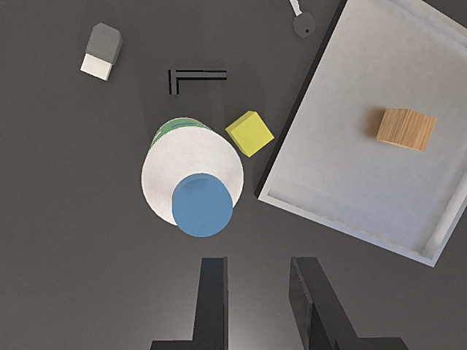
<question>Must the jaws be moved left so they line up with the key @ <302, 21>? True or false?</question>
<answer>false</answer>
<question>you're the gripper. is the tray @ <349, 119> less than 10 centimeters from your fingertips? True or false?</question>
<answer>false</answer>
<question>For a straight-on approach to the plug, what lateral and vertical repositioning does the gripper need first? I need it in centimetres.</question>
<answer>Correction is 12.6 centimeters to the left and 11.0 centimeters up.</answer>
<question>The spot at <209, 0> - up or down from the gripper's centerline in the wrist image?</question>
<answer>It's up.</answer>
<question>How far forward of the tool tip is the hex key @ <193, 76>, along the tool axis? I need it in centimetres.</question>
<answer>The hex key @ <193, 76>: 22.5 centimeters.</answer>
